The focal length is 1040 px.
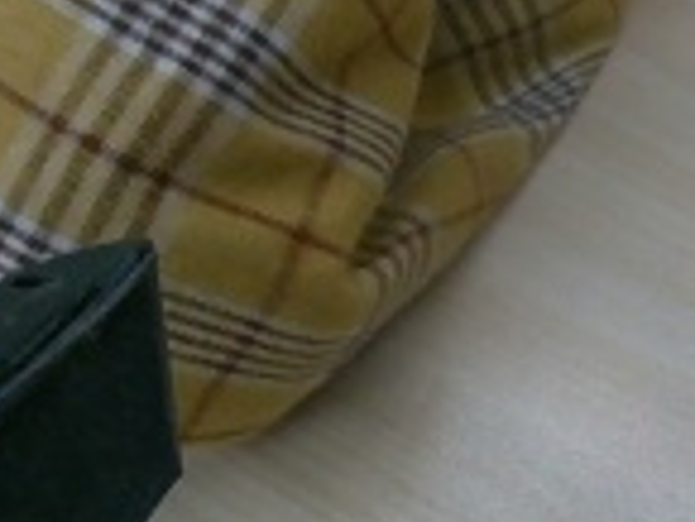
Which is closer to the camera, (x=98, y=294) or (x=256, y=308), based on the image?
(x=98, y=294)

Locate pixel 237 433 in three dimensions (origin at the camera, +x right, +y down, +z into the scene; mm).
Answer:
(-14, 22, 141)

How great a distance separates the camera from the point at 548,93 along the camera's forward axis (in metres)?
0.17

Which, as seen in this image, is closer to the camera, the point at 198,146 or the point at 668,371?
the point at 198,146

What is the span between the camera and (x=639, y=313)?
15.6 centimetres

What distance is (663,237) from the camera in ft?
0.53

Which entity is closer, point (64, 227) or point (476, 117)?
point (64, 227)

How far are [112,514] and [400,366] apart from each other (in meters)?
0.08

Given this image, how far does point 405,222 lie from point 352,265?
0.01 metres

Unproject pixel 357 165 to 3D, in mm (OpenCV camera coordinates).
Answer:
(1, -12, 130)

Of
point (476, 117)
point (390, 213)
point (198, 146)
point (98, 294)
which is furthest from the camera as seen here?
point (476, 117)

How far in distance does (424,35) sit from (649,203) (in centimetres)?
5.0

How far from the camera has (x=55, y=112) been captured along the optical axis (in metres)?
0.12

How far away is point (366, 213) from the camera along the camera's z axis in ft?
0.43

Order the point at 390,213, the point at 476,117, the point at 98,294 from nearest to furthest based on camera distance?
1. the point at 98,294
2. the point at 390,213
3. the point at 476,117

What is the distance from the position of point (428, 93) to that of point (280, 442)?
0.196 feet

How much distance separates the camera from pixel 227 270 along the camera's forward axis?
0.12m

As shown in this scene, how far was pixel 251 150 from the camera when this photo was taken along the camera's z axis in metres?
0.12

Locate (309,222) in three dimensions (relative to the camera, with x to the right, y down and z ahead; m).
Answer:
(-0.004, -0.005, 0.126)

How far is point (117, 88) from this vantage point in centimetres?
11.8

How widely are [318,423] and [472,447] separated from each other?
0.075 feet

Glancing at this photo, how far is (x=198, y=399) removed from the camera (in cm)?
13.3
